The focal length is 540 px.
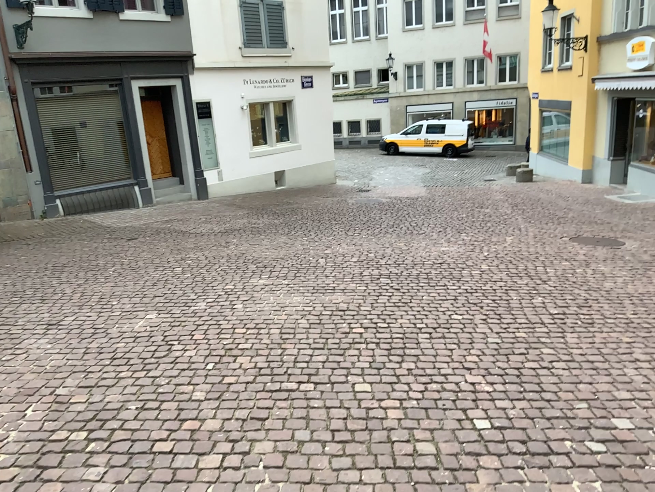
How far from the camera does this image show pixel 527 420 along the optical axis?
2842mm

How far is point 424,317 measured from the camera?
14.8 feet

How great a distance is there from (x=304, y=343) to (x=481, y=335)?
1.33 m

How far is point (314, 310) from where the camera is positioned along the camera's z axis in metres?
4.83

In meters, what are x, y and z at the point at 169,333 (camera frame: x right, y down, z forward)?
(-1.21, 0.69, 4.30)

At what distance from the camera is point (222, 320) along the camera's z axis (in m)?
4.61

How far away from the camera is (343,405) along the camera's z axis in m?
3.05

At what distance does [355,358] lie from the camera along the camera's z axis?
3695 mm

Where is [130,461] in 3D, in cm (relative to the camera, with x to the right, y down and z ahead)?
(-89, 100, 252)

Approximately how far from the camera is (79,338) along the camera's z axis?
426 cm

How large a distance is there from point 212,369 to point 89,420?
847mm

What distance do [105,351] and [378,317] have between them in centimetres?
215

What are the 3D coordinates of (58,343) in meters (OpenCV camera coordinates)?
(-2.02, 0.74, 4.16)

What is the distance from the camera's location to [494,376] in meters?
3.37

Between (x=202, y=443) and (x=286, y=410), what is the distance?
52cm

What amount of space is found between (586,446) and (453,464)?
2.23ft

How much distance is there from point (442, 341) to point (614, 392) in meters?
1.19

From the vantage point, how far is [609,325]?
422 cm
